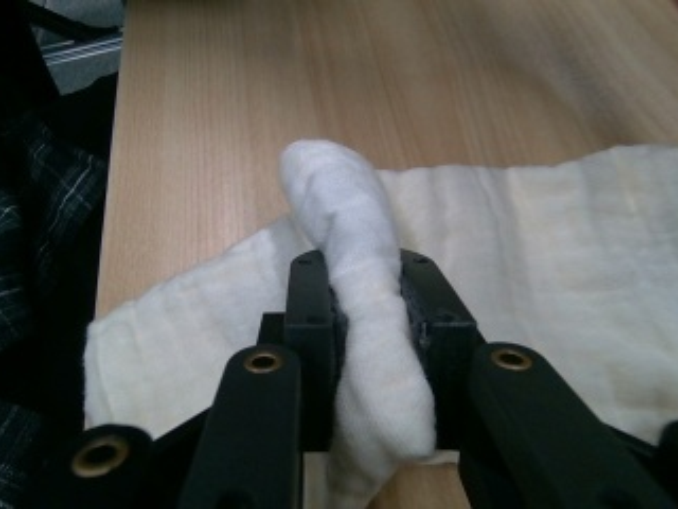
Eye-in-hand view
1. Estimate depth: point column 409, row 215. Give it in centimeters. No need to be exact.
approx. 12 cm
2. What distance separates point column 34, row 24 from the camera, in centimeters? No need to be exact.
approx. 118 cm
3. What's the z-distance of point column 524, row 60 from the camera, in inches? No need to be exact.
approx. 7 in
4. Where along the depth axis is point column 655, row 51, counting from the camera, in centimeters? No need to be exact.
approx. 17 cm
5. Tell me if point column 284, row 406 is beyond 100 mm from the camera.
nope
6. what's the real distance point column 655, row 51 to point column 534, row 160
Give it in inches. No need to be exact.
approx. 3 in
